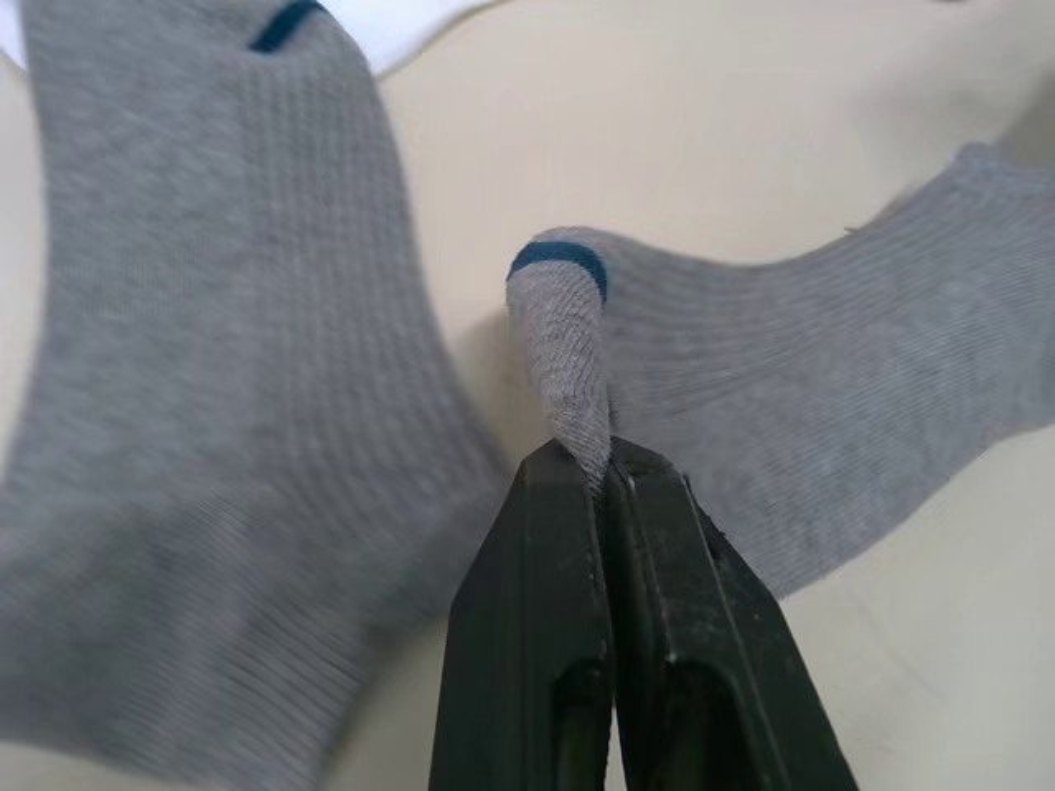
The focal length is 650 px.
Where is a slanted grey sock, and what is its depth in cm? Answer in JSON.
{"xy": [254, 485], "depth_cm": 10.2}
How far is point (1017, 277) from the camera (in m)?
0.158
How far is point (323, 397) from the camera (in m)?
0.121
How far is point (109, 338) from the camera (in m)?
0.125
